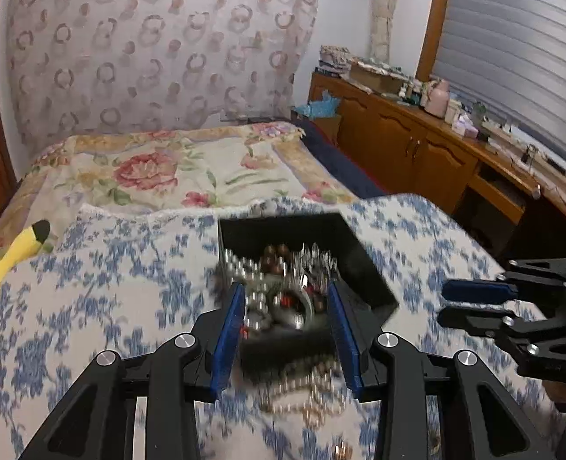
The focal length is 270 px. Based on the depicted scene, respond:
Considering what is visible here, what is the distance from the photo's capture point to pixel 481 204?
4.108ft

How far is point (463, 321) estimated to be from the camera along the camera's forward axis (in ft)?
0.455

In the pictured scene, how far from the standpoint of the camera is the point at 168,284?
25.1 cm

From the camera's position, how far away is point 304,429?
6.49 inches

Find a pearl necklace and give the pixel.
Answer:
(310,394)

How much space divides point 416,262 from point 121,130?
6.628 feet

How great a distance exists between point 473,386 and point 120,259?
31.3 centimetres

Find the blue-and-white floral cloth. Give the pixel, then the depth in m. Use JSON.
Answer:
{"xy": [112, 301], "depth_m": 0.221}

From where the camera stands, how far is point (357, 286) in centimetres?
25.6

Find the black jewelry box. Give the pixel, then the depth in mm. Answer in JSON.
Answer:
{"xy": [315, 270], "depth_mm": 270}

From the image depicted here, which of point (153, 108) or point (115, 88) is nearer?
point (115, 88)

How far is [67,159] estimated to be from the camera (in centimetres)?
83.3

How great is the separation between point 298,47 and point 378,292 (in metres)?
2.134

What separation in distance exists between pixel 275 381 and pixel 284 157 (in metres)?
1.036

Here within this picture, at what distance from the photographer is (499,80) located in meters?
1.093

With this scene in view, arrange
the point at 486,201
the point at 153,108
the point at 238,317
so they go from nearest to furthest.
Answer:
the point at 238,317, the point at 486,201, the point at 153,108

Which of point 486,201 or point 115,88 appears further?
point 115,88

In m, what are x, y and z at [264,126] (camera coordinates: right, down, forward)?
(-0.101, -0.541, 1.355)

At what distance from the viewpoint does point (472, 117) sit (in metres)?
1.259

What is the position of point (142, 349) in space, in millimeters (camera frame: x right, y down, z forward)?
(-120, 103, 194)
